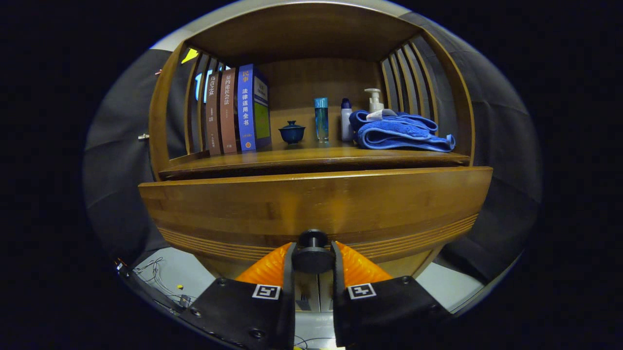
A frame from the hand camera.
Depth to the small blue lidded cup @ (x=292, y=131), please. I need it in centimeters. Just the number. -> 38
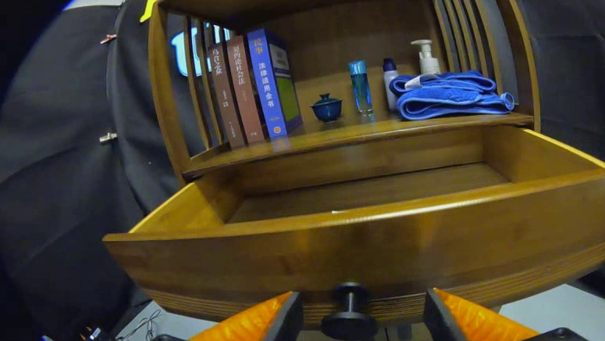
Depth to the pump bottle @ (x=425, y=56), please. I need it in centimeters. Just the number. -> 47
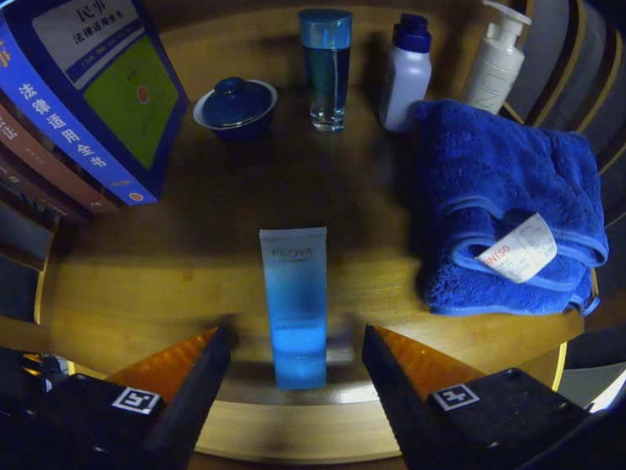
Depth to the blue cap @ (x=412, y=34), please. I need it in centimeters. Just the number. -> 14
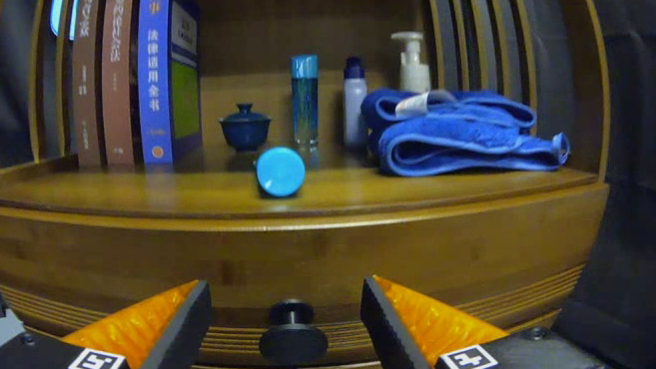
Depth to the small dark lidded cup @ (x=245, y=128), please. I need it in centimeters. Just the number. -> 39
